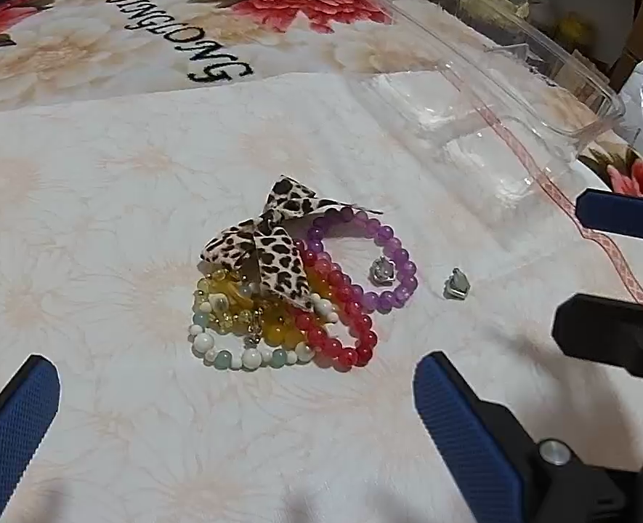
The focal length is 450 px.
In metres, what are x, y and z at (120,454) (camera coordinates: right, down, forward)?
(-0.084, 0.086, 0.168)

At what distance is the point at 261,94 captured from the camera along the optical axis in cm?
33.9

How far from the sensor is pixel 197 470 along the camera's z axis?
0.173m

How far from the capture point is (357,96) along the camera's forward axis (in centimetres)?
36.5

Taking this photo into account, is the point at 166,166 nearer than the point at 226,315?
No

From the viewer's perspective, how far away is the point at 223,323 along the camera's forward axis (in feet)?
0.718

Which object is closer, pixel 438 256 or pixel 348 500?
pixel 348 500

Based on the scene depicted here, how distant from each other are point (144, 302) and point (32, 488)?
4.43 inches

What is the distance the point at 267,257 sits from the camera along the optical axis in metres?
0.223

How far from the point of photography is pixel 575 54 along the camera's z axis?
1209mm

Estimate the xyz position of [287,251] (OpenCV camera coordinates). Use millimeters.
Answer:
(-18, -5, 234)

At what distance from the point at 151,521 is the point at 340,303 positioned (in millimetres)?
144

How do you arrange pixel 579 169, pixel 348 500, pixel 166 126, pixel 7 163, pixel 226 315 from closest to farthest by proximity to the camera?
pixel 348 500 → pixel 226 315 → pixel 7 163 → pixel 166 126 → pixel 579 169

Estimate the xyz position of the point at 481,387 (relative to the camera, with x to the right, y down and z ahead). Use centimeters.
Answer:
(8.7, 6.6, 22.3)

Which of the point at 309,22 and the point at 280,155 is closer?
the point at 280,155

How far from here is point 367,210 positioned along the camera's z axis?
28.7 cm

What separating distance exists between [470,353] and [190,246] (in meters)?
0.169

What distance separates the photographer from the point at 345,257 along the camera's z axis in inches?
10.49

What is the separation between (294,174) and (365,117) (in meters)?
0.095

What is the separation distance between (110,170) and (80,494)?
203 millimetres

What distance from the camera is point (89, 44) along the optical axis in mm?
369

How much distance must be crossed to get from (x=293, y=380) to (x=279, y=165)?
15.3 centimetres

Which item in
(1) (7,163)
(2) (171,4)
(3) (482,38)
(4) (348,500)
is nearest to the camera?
(4) (348,500)
